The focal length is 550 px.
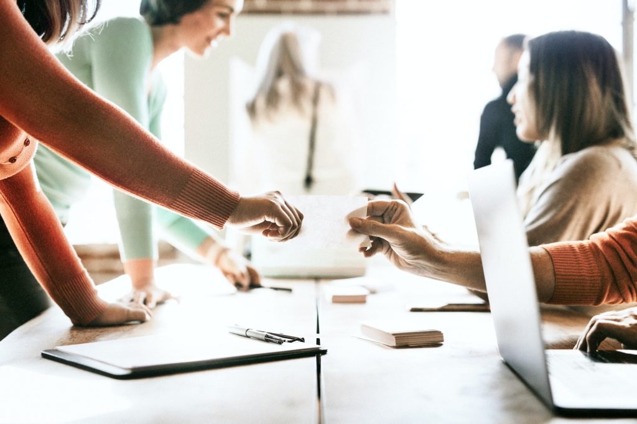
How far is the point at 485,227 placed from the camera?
0.80 m

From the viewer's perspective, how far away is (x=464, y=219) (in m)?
2.85

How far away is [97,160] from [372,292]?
102 cm

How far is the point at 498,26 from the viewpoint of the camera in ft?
10.1

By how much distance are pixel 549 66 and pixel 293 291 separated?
108 centimetres

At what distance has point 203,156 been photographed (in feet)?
10.2

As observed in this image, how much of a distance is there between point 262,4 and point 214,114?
707 millimetres

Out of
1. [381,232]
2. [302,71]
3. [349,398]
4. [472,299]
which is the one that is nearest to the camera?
[349,398]

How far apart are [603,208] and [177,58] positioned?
2.45 m

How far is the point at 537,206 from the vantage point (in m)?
1.59

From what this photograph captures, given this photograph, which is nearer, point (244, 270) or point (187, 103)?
point (244, 270)

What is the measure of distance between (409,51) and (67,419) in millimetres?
2875

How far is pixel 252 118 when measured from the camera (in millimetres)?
3072

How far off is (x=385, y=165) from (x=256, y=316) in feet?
6.59

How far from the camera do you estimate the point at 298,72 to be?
9.99 feet

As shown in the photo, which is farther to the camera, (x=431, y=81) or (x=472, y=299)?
(x=431, y=81)

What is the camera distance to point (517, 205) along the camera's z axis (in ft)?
2.00

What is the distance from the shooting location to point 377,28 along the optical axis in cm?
312

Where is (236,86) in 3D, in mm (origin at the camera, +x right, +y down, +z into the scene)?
(-462, -712, 3094)

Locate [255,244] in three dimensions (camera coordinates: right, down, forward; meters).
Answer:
(-0.23, 0.12, 2.05)

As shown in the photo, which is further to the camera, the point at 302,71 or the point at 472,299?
the point at 302,71

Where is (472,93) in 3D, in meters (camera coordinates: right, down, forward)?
(0.86, -0.66, 3.05)

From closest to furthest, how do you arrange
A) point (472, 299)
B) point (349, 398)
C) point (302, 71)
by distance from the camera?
point (349, 398)
point (472, 299)
point (302, 71)
